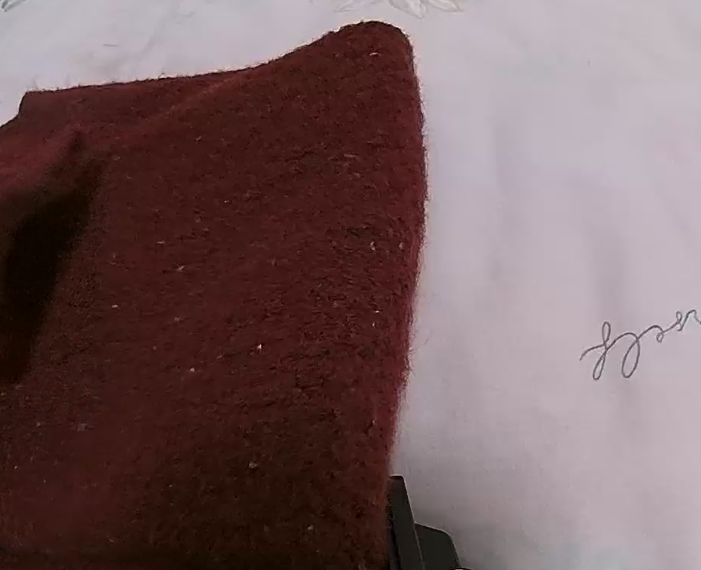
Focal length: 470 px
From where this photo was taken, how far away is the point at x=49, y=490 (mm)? 99 mm
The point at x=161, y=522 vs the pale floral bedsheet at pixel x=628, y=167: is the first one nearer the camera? yes
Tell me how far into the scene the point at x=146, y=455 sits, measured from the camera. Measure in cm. 9.6 cm
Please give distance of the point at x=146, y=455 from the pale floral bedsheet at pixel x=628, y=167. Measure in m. 0.175 m
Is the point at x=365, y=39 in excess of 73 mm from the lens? yes
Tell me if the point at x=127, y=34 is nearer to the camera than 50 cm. yes
